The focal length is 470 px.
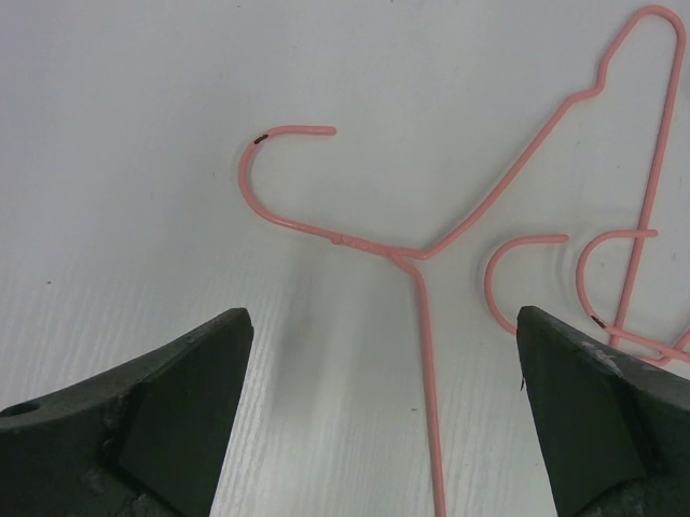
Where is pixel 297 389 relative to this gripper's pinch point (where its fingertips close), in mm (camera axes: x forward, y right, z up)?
(81, -35, -45)

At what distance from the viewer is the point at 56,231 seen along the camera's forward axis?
9.46 inches

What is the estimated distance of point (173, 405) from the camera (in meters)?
0.098

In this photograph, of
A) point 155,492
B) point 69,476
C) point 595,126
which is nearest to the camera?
point 69,476

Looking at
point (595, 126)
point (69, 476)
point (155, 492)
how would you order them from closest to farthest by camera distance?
1. point (69, 476)
2. point (155, 492)
3. point (595, 126)

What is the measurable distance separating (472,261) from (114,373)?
18.5cm

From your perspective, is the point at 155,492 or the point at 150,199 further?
the point at 150,199

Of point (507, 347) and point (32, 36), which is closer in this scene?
point (507, 347)

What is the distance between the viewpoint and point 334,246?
0.241 metres

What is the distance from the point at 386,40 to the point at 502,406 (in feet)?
0.685

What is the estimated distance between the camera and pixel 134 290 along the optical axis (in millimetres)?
236

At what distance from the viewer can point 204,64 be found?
10.09 inches

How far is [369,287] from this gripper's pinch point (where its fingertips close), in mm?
89

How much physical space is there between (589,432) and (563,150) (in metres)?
0.200

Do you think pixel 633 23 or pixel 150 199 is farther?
pixel 633 23

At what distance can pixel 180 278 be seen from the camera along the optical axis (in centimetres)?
23.7

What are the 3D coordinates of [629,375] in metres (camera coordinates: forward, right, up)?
(0.085, 0.055, -0.023)

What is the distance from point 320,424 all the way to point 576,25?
0.882 ft

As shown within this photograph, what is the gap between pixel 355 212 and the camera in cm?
24.4

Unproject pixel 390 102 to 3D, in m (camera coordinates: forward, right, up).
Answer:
(0.255, 0.026, 0.086)

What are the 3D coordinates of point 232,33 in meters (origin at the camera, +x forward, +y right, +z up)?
(0.260, -0.061, 0.123)

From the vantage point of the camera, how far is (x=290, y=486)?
0.223 m

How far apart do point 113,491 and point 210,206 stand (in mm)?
180

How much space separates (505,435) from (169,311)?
0.177 m

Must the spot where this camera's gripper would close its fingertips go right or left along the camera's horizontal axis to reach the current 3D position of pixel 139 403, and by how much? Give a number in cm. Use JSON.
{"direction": "left", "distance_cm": 4.8}

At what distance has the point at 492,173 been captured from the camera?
0.249 metres

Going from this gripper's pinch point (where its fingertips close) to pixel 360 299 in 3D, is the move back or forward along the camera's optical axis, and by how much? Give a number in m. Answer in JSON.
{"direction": "forward", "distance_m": 0.088}
